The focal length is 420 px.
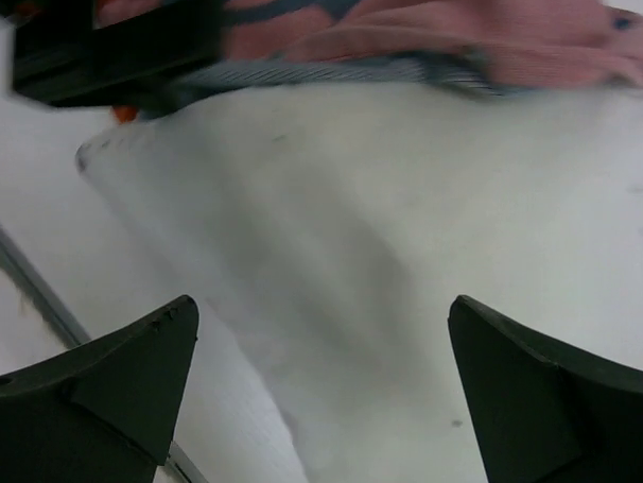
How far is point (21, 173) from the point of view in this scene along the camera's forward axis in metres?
0.365

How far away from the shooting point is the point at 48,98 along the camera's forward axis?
17.8 centimetres

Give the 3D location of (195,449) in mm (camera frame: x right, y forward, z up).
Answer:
(-102, 336, -169)

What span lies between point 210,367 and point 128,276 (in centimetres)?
10.9

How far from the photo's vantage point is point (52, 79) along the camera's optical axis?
16.7 centimetres

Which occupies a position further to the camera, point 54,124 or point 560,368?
point 54,124

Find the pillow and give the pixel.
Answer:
(407, 248)

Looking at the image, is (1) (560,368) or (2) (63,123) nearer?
(1) (560,368)

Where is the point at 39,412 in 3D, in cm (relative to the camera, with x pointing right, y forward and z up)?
(-4.6, 6.7, -2.8)

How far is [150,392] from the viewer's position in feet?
0.354

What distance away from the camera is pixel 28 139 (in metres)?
0.367

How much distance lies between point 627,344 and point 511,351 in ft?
1.011

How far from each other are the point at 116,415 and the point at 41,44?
153 mm

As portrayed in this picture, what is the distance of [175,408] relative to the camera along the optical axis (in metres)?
0.127

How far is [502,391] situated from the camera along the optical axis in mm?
104

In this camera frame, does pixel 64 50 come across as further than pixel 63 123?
No

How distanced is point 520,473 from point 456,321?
0.053m

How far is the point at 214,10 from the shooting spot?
14.9 cm
